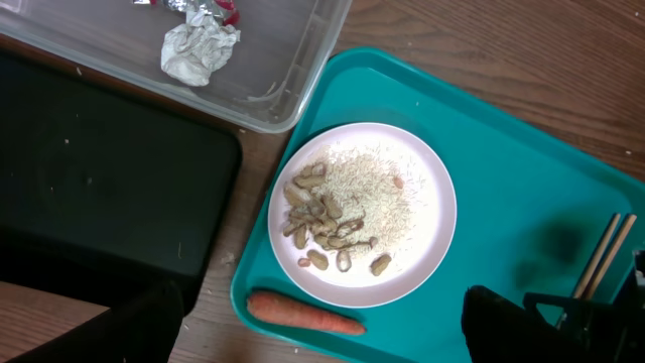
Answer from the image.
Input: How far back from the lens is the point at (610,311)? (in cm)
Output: about 27.4 centimetres
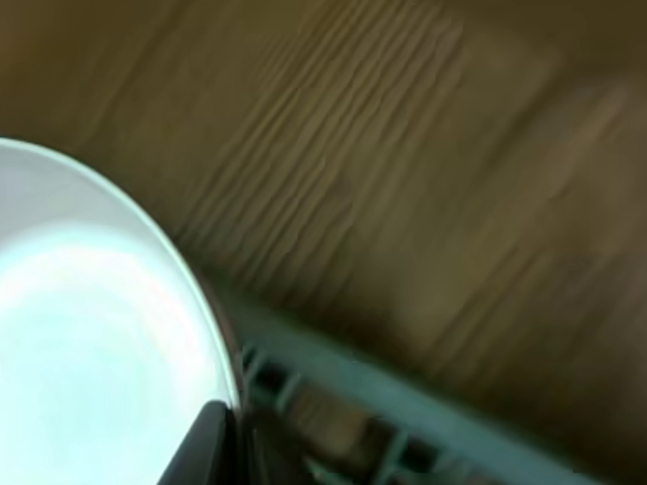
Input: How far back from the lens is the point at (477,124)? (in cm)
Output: about 29.8 centimetres
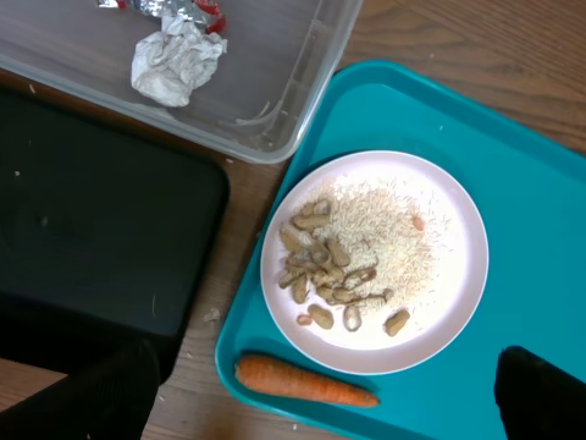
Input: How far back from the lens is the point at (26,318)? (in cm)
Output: about 33.5 centimetres
